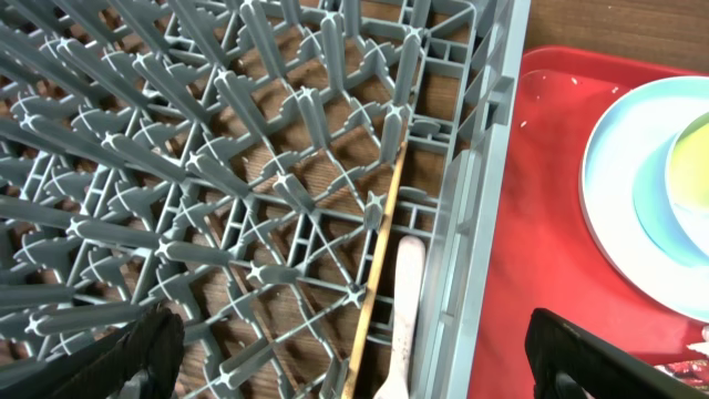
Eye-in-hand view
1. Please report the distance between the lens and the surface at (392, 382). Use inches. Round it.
Estimated at 9 inches.
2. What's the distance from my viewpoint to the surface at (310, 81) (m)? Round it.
0.32 metres from the camera.
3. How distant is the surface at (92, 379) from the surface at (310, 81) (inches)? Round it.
About 11 inches, straight-line.
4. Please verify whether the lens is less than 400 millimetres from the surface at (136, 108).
yes
